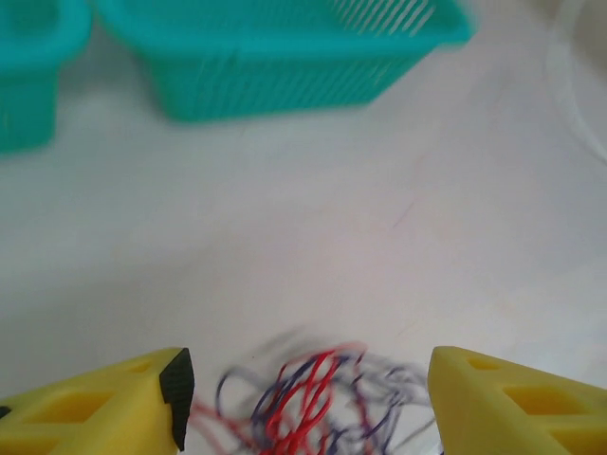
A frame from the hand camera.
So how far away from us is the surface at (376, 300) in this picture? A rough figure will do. About 270 mm
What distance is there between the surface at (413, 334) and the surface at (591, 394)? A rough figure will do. About 207 mm
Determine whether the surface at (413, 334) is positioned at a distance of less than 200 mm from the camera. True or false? False
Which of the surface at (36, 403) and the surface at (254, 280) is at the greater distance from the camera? The surface at (254, 280)
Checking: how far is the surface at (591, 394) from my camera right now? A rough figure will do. About 66 mm
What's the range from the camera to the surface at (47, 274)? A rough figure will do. About 216 mm
